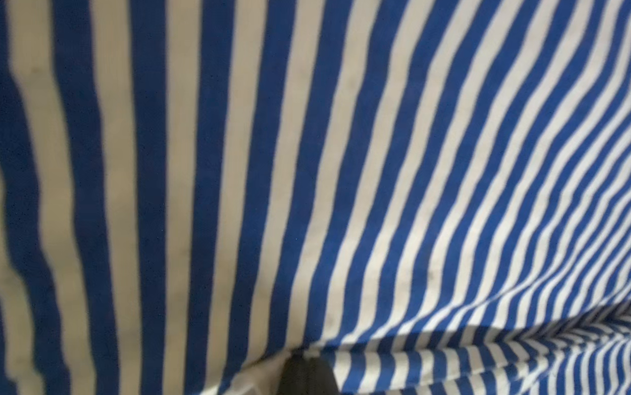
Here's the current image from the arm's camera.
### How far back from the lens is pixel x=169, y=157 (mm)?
64 mm

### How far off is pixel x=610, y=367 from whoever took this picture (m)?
0.156 m

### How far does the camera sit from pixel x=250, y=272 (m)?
0.081 m

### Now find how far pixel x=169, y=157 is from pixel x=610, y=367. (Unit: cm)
19.8 cm

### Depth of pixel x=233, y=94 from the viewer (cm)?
6.2 cm

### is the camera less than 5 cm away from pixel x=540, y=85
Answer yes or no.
no

